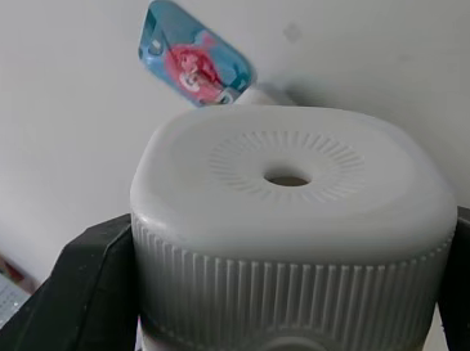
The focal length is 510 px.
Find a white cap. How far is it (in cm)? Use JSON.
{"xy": [294, 226], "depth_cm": 7.2}
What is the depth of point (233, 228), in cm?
7.2
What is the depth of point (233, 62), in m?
0.287
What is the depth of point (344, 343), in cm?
7.7
